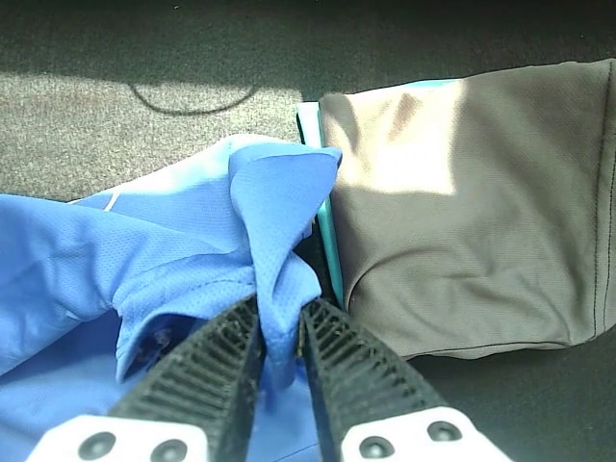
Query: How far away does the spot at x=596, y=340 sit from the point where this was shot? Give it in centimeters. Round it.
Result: ~28 centimeters
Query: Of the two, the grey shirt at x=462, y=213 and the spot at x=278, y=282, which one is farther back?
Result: the grey shirt at x=462, y=213
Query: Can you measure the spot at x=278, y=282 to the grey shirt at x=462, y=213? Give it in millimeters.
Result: ~144 millimeters
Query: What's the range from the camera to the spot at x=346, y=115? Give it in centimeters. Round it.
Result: ~25 centimeters
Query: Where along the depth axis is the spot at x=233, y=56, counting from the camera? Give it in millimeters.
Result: ~284 millimeters
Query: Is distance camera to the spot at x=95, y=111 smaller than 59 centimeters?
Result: yes
